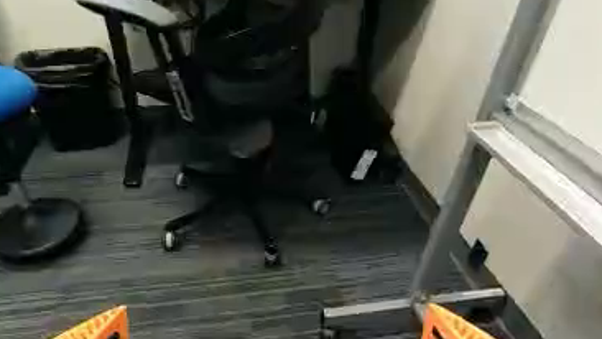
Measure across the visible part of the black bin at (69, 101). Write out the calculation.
Actual size: about 44.5 cm
Edges: (60, 50), (78, 149)
Size in the image = sqrt((78 - 60)^2 + (149 - 50)^2) = 101 px
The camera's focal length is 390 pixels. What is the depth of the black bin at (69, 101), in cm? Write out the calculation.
Distance from the camera = focal length * actual size / size in the image = 390 * 44.5 / 101 = 171.8 cm
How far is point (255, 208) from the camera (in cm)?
149.0
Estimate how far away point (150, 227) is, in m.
1.50
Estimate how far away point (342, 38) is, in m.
1.91
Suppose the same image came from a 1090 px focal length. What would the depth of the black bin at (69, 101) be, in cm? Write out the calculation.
Distance from the camera = focal length * actual size / size in the image = 1090 * 44.5 / 101 = 480.2 cm
